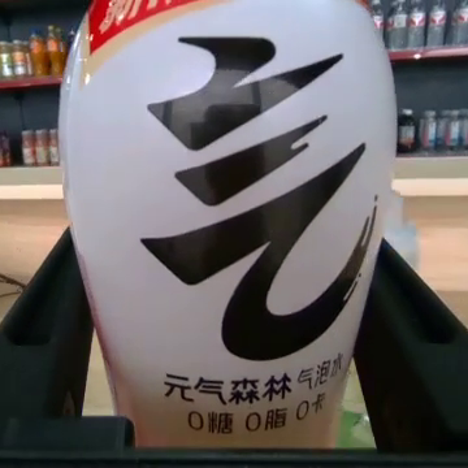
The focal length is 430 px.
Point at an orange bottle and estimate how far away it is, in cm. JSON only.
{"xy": [38, 44], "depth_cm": 194.7}
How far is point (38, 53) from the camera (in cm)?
195.8
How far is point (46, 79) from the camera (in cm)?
196.6
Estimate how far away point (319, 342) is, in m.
0.08
